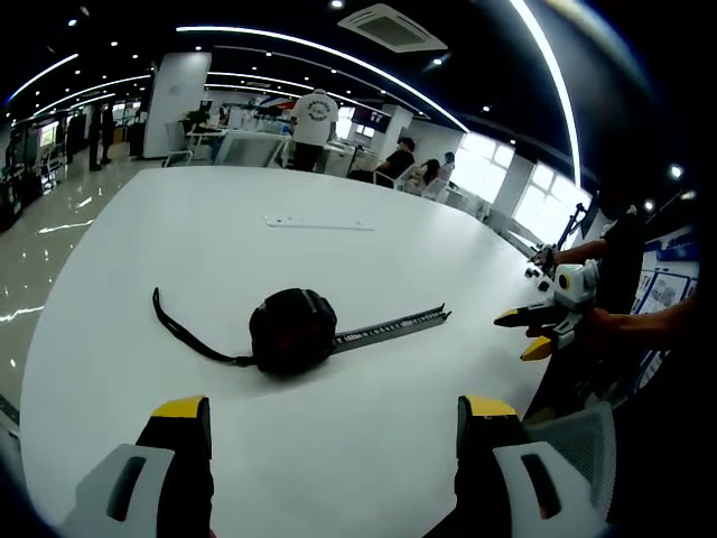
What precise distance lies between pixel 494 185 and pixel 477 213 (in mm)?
793

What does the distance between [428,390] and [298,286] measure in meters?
0.240

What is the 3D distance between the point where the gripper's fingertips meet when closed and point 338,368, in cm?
15.7

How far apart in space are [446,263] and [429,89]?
17.896ft

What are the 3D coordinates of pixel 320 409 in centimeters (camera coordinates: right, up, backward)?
(-2.2, -13.0, -21.9)

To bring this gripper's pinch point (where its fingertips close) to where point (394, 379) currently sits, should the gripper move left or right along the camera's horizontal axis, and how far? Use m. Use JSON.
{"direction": "right", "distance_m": 0.062}

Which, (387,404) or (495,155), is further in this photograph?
(495,155)

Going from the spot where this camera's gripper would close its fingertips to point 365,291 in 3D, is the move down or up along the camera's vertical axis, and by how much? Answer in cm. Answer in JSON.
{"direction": "up", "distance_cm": 4.4}

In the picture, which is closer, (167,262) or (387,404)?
(387,404)

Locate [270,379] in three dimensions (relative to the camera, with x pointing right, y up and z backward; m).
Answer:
(-0.076, -0.102, -0.230)

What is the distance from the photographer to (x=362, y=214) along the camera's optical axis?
0.704 m

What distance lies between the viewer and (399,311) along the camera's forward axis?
38.0 centimetres

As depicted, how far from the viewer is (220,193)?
568 millimetres

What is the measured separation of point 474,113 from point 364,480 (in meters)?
6.144

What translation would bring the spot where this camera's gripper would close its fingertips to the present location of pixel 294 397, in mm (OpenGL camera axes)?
(-53, -59, -106)

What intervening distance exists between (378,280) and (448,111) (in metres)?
6.096

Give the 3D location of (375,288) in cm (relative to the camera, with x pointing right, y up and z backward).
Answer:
(5.9, -0.9, -41.2)

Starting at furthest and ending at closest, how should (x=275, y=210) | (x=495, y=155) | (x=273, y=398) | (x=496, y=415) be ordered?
(x=495, y=155)
(x=275, y=210)
(x=273, y=398)
(x=496, y=415)

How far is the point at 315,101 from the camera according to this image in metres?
2.128

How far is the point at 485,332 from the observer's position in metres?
0.406

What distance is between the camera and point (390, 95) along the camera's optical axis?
440.5 cm

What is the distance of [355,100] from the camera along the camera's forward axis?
5419mm

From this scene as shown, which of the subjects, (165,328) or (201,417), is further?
(165,328)

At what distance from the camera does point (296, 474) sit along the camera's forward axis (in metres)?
0.158

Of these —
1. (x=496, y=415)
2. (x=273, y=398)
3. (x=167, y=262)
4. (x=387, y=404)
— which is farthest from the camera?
(x=167, y=262)

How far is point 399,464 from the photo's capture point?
0.606ft
